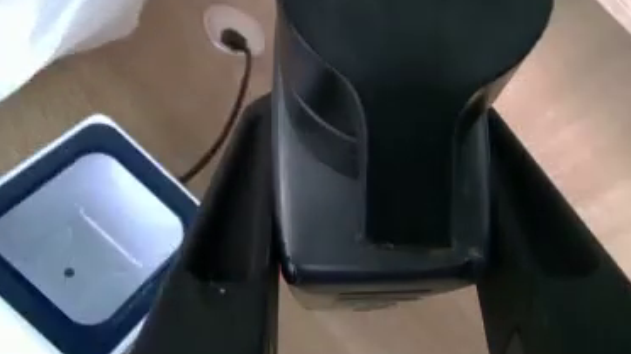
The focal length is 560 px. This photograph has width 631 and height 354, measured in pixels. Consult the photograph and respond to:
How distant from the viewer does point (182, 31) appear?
0.437 meters

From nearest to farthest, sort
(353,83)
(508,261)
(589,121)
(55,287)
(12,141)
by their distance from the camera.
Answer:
(353,83) → (508,261) → (55,287) → (12,141) → (589,121)

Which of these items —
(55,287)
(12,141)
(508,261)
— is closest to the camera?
(508,261)

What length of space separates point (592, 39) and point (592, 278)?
36.4 cm

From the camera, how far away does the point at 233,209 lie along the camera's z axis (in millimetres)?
94

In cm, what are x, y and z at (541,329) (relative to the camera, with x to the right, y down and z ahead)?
(3.1, 2.1, 7.6)

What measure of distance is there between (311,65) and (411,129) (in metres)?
0.014

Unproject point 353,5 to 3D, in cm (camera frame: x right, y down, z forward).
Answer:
(0.4, -2.0, 6.3)

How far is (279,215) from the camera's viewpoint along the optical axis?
89mm

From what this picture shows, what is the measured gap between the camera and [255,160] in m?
0.102

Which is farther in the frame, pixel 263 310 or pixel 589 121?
pixel 589 121

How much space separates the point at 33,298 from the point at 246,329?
191 millimetres

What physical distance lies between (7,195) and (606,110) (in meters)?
0.395

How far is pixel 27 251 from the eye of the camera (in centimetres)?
23.9

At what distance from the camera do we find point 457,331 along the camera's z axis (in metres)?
0.441

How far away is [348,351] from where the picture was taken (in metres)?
0.376

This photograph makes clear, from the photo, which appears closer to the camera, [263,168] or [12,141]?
[263,168]

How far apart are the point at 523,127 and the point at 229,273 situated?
1.347 ft

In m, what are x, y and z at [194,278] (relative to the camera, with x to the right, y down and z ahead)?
(-0.018, 0.015, 0.082)

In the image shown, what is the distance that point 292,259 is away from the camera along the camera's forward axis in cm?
8.6

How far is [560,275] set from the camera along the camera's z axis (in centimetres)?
8.3
